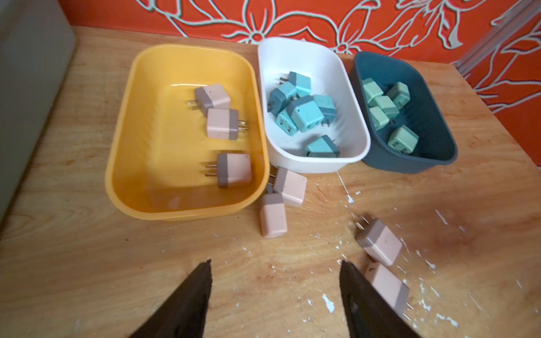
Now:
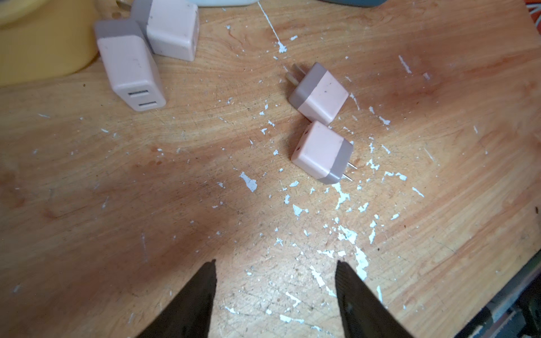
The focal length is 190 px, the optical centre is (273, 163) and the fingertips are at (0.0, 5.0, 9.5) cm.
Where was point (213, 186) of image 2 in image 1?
[304, 302]
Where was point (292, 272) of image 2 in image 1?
out of view
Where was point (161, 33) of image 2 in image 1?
[288, 195]
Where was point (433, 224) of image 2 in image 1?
out of view
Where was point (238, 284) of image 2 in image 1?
out of view
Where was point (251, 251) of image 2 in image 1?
out of view
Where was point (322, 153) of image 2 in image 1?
[386, 291]
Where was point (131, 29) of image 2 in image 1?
[280, 200]
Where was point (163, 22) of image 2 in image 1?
[290, 189]
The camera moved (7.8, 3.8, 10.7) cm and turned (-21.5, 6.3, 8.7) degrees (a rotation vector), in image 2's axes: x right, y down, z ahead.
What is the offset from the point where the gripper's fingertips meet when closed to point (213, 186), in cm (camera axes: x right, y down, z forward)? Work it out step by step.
Match in image 1: (304, 302)
Lens distortion: small
Without the rotation = (304, 302) rotated by (21.5, -6.3, -8.7) degrees = (292, 208)
Disparity in x = 292 − 213 = 79 px
Pixels from centre = 292 − 273 = 19 px
Depth = (focal length × move right − pixels from centre × move ahead) / disparity = (190 × 7.8 − 19 × 10.7) / 79 = (1482 − 203.3) / 79 = 1278.7 / 79 = 16.2 cm
Right of the camera ≈ -5.1 cm
Down from the camera ≈ 1.8 cm
From the fingertips = (right, down, depth) − fingertips = (-5.1, 1.8, 16.2) − (0.0, 5.0, 9.5) = (-5.1, -3.2, 6.7) cm
Between the fingers? no
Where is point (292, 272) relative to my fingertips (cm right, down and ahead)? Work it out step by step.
Match in image 1: out of view, so can't triangulate
Depth ≈ 17.2 cm
Right of the camera ≈ 1.7 cm
Down from the camera ≈ 9.2 cm
From the fingertips = (right, down, depth) − fingertips = (1.7, 9.2, 17.2) − (0.0, 5.0, 9.5) = (1.7, 4.2, 7.7) cm
Between the fingers? no
